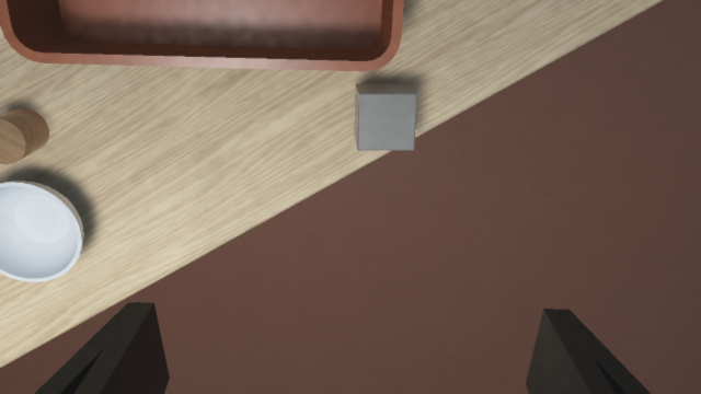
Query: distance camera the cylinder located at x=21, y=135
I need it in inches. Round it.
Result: 15 inches.
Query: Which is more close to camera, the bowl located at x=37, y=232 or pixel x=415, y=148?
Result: The bowl located at x=37, y=232.
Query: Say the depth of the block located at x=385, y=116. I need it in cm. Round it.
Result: 38 centimetres.
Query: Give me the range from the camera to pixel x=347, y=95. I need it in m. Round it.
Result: 0.41 metres.
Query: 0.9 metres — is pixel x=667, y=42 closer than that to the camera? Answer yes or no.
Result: No.
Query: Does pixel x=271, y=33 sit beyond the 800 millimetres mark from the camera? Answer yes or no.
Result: No.
